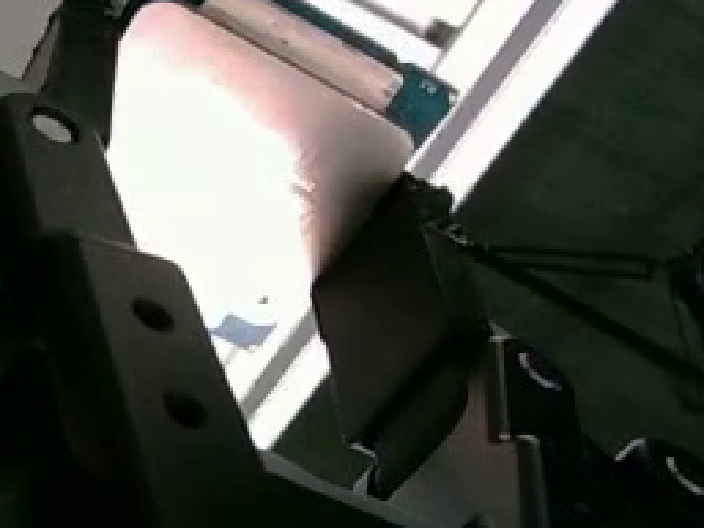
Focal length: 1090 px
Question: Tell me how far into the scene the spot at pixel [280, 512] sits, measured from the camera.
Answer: 7.4 cm.

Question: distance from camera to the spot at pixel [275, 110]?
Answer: 14.2 cm.

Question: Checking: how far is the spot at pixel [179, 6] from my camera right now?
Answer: 13.2 cm.

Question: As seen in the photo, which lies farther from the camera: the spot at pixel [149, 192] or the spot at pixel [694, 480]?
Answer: The spot at pixel [149, 192].

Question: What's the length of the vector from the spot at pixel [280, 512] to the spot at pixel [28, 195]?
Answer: 3.7 cm.

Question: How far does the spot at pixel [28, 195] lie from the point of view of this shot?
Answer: 9.2 cm.

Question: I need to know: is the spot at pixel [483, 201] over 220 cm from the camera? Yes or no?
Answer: No.

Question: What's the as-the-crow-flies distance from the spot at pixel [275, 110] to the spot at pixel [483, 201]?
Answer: 124.9 cm.

